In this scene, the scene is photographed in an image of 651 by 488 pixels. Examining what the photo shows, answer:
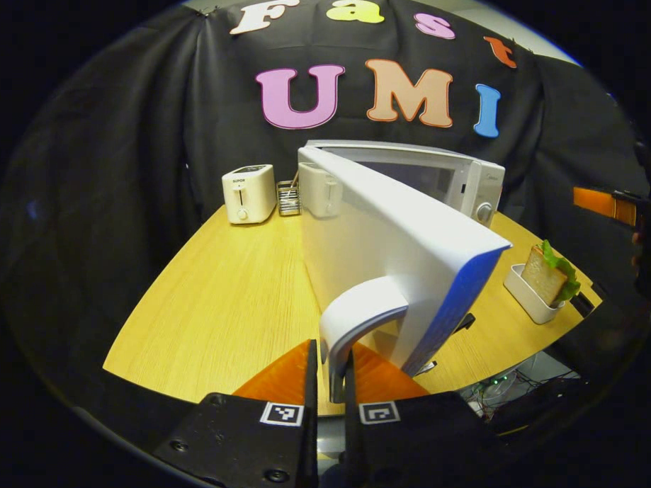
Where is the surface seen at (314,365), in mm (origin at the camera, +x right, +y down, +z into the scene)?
(-6, 71, 102)

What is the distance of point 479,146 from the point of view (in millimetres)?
719

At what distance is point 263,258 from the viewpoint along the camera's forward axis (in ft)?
1.47

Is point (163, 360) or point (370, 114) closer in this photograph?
point (163, 360)

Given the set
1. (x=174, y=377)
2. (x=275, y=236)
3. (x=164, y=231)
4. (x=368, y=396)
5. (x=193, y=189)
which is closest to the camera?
(x=368, y=396)

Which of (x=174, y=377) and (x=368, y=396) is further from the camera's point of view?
(x=174, y=377)

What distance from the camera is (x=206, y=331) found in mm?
271

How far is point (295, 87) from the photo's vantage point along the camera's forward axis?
59.9 centimetres

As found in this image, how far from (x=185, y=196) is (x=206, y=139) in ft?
0.82

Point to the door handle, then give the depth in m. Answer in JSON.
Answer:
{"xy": [358, 310], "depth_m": 0.099}

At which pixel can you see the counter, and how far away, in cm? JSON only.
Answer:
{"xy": [216, 299], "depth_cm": 33.3}

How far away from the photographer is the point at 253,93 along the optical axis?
23.28 inches

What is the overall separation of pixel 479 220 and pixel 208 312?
549mm

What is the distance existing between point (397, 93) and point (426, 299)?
2.811 feet

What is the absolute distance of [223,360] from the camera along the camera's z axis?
0.23 meters

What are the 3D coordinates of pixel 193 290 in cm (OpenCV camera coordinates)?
(-23.6, 9.2, 34.9)

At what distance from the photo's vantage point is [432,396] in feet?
0.21

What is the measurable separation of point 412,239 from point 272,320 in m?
0.27

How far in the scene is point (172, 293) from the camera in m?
0.33
